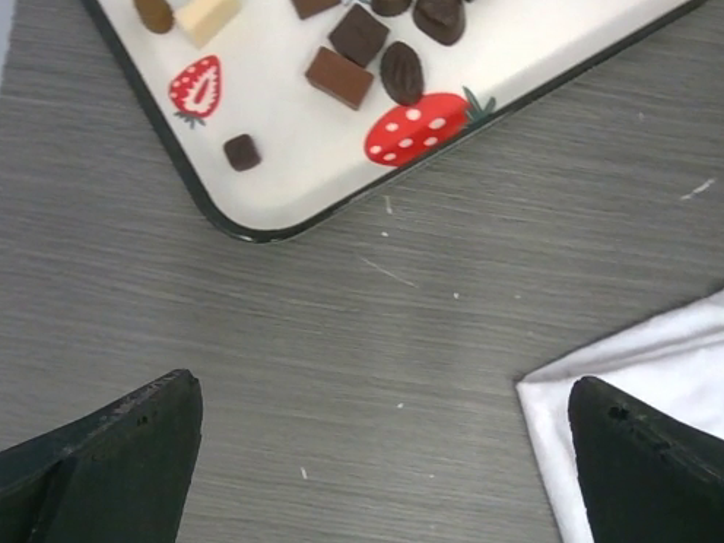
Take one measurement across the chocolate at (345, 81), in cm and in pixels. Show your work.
Real span ≈ 3.4 cm
Edges: (313, 63), (365, 92)
Span in pixels = √((365 − 313)² + (92 − 63)²) = 60 px
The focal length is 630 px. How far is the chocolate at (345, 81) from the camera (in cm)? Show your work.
Distance = focal length × real span ÷ span in pixels = 630 × 3.4 ÷ 60 = 35.7 cm
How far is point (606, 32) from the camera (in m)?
0.38
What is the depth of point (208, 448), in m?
0.38
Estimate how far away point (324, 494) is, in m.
0.38
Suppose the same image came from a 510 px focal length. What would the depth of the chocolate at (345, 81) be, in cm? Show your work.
Distance = focal length × real span ÷ span in pixels = 510 × 3.4 ÷ 60 = 28.9 cm
